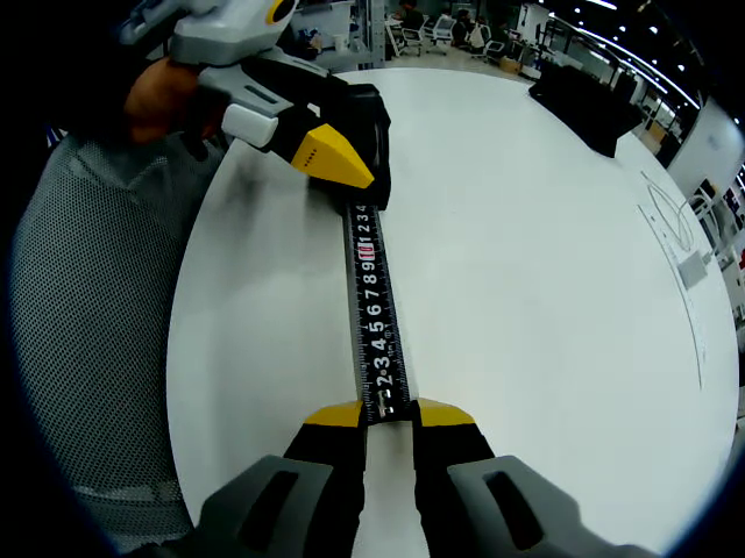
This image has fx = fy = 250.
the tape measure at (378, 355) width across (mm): 22
